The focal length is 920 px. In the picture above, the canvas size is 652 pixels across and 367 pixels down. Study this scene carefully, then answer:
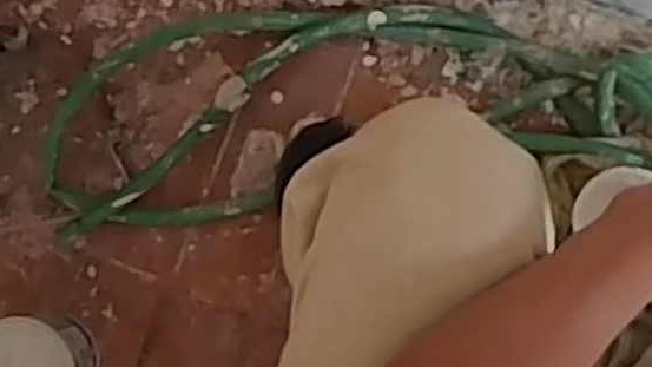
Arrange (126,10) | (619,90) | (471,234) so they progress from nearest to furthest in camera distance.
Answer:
1. (471,234)
2. (619,90)
3. (126,10)

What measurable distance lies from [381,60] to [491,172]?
1.702ft

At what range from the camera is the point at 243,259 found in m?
1.001

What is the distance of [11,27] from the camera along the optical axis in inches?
40.15

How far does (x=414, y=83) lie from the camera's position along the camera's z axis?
3.312 feet

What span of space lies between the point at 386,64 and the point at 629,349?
379 mm

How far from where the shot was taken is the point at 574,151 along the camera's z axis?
0.967 metres

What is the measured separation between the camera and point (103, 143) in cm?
99.4

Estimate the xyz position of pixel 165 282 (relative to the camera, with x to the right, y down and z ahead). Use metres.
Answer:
(-0.177, 0.109, 1.000)

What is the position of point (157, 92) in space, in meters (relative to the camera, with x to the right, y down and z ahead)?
(-0.187, -0.101, 1.013)

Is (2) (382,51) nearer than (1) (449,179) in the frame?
No

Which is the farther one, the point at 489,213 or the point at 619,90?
the point at 619,90

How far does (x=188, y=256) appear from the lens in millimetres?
1002

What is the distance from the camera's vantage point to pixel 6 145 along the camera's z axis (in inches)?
39.97

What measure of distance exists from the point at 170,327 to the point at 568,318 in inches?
24.44

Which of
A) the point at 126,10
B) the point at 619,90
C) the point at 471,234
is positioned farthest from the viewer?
the point at 126,10

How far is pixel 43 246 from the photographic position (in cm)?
100.7

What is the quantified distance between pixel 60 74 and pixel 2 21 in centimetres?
9.3

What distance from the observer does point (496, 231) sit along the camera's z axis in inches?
19.55

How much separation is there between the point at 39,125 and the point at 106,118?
3.28 inches

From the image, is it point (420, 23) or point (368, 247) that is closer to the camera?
point (368, 247)

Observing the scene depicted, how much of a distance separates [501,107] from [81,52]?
45.5cm

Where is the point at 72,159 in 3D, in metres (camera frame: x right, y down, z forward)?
(-0.278, -0.027, 0.991)
